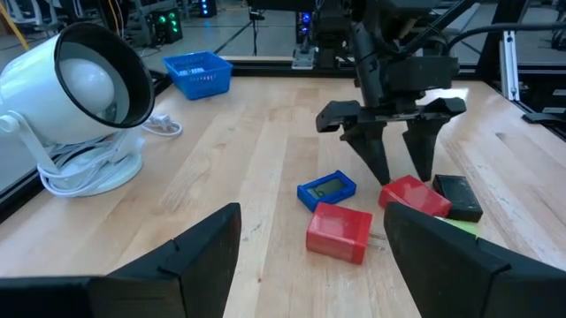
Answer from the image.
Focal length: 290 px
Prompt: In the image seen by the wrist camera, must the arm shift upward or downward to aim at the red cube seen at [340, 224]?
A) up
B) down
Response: B

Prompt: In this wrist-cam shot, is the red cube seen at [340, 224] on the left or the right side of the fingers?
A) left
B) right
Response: B

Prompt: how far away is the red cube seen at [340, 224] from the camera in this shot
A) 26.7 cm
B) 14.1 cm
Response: A

